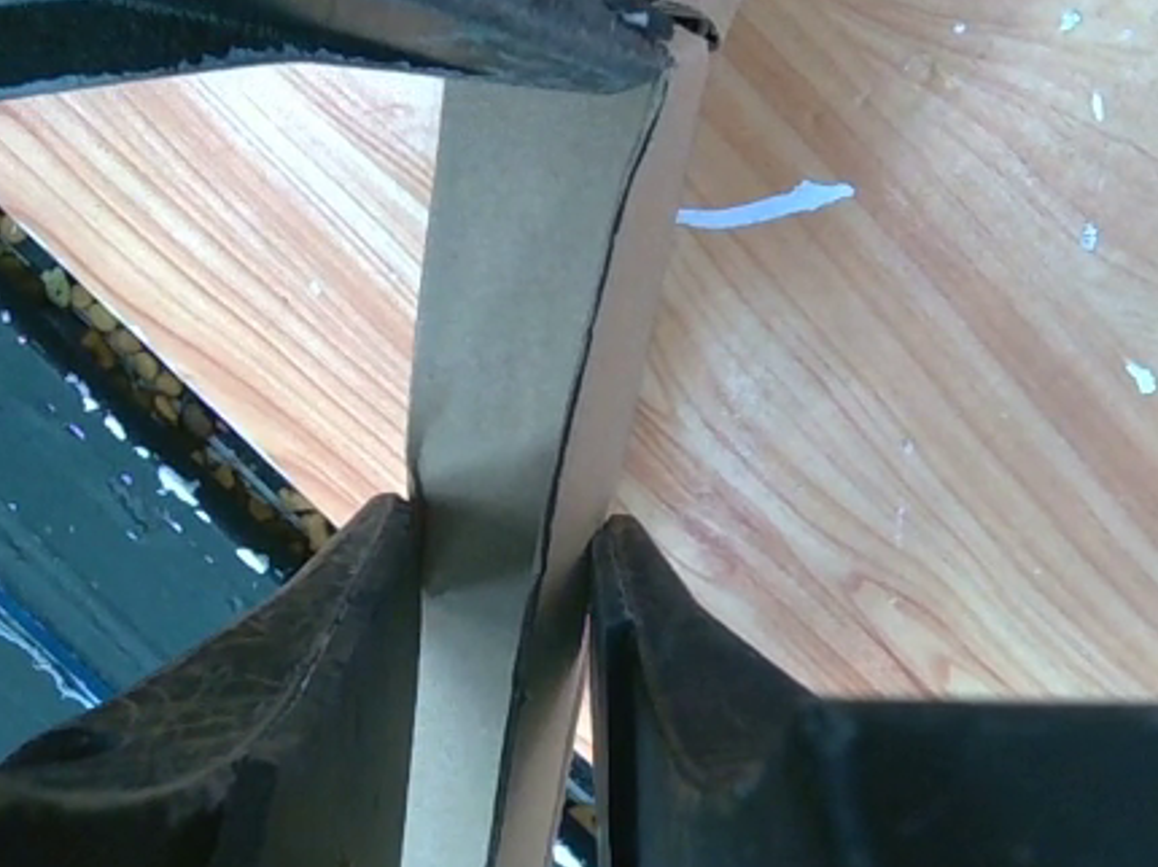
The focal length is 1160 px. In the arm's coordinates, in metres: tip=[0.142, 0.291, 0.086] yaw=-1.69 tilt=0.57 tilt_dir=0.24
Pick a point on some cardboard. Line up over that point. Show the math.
Cardboard: pixel (561, 165)
Spot straight below the gripper: (508, 528)
Error right in the picture ≈ 0.011 m
Error up in the picture ≈ 0.050 m
Picture right, in the arm's axes = (cos(yaw), sin(yaw)) = (cos(-1.69), sin(-1.69)) = (-0.119, -0.993)
Picture up, in the arm's axes = (-sin(yaw), cos(yaw)) = (0.993, -0.119)
Move = error right * picture right + error up * picture up = 0.011 * (-0.119, -0.993) + 0.050 * (0.993, -0.119) = (0.048, -0.017) m
Target = tip + move = (0.142, 0.291) + (0.048, -0.017) = (0.190, 0.274) m
Distance to move = sqrt(0.048^2 + (-0.017)^2) = 0.051 m
Lined up before the move (within 0.02 m)? 0.051 >= 0.02, so no
